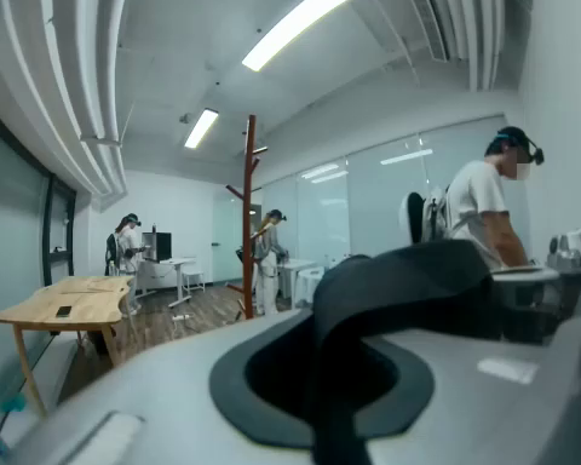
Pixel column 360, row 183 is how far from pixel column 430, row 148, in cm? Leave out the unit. 111.1
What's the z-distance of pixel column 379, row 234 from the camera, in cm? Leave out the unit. 235.2
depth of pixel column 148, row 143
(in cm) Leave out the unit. 348.6
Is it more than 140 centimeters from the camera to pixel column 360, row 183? Yes.
